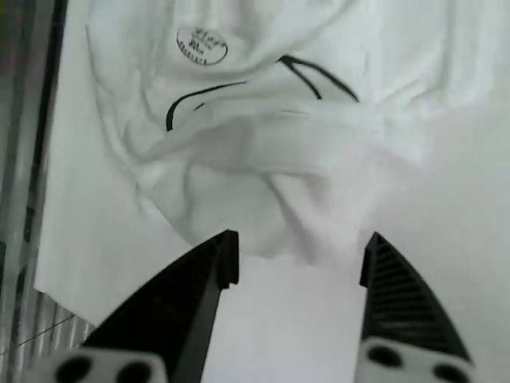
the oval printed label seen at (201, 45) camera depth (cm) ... 18.7
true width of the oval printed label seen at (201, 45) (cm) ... 1.8
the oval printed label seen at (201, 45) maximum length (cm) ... 2.8
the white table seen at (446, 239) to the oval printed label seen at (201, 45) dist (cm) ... 15.3
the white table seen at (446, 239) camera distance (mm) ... 169
